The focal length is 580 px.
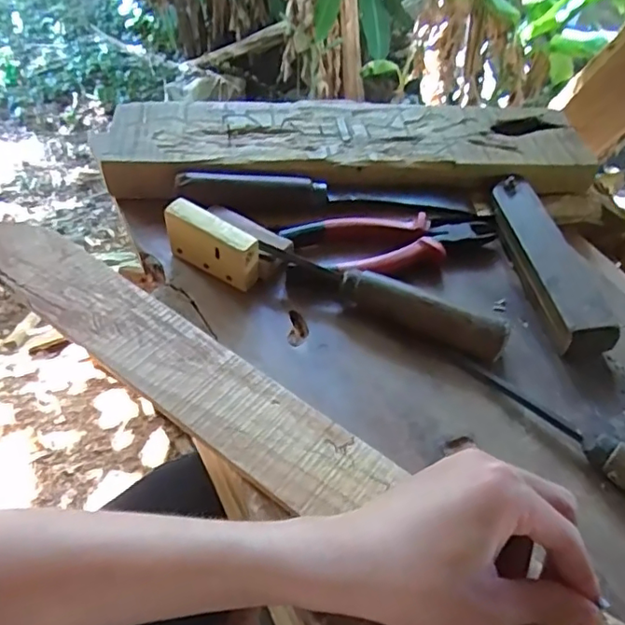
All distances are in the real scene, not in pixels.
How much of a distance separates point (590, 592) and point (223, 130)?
464 millimetres

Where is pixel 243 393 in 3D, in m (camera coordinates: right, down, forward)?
(-0.045, 0.053, 0.382)

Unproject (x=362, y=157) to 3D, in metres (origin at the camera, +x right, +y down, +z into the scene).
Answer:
(0.046, -0.143, 0.534)

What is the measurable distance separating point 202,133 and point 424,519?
40.8 centimetres

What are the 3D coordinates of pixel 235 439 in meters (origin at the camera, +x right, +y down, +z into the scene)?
(-0.047, 0.079, 0.357)

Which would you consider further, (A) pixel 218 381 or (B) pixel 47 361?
(B) pixel 47 361

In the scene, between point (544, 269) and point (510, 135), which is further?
point (510, 135)

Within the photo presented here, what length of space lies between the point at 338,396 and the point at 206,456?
0.403 feet

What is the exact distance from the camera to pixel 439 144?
55.6cm

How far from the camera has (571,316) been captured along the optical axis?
417 millimetres

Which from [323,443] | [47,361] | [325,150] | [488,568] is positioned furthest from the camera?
[47,361]

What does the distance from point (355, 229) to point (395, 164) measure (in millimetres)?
79

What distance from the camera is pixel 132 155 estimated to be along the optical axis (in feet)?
1.67

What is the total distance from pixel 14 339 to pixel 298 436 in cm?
186.6

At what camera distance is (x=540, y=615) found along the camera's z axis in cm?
27.4

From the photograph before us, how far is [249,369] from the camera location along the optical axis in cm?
39.5

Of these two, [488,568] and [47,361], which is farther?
[47,361]

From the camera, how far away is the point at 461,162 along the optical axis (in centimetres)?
54.0

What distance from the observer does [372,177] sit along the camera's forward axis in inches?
20.65

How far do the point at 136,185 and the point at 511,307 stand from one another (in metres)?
0.34

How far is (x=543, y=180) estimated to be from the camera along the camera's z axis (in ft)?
1.80

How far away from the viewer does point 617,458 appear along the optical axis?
13.81 inches

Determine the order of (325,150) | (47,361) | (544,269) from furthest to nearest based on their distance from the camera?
(47,361) → (325,150) → (544,269)
